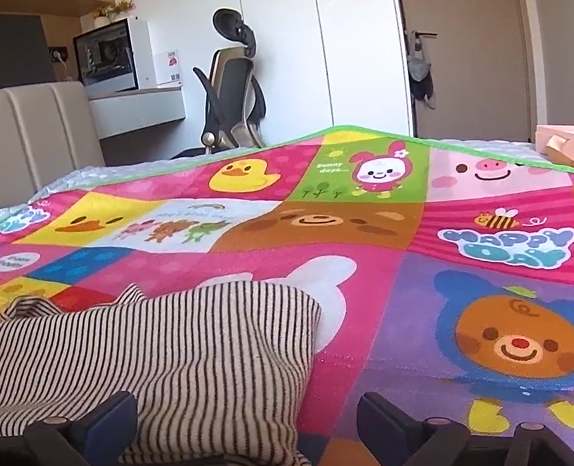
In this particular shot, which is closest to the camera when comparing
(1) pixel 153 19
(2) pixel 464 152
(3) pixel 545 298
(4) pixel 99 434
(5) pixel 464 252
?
(4) pixel 99 434

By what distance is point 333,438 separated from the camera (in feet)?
0.558

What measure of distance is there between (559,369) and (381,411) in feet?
0.490

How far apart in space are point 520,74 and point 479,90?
32.2 cm

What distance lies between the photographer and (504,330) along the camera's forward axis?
9.11 inches

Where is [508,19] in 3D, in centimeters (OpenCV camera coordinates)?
(138.3, -136.3, 216.5)

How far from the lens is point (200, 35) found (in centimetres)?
203.7

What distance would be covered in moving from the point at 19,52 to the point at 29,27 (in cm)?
16.7

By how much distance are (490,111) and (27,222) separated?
8.309ft

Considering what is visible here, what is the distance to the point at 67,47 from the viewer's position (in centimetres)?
193.7

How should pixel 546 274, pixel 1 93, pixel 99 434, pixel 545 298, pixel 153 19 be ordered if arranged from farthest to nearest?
1. pixel 153 19
2. pixel 1 93
3. pixel 546 274
4. pixel 545 298
5. pixel 99 434

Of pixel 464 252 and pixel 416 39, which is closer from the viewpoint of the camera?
pixel 464 252

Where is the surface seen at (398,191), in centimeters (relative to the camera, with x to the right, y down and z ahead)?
(14.6, -5.6, 55.4)

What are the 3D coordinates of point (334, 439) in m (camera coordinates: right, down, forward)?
(0.022, 0.088, 0.169)

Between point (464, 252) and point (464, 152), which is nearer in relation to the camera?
point (464, 252)

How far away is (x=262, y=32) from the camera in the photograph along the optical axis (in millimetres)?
1983

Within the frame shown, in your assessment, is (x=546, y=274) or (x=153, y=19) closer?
(x=546, y=274)

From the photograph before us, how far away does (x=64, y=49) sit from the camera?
1.907 meters

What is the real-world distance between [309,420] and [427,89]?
8.074 feet

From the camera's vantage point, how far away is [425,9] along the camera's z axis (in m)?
2.206

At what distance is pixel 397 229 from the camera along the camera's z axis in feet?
1.396

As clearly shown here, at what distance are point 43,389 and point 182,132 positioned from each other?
2198mm

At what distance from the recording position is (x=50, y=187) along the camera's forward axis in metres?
1.043
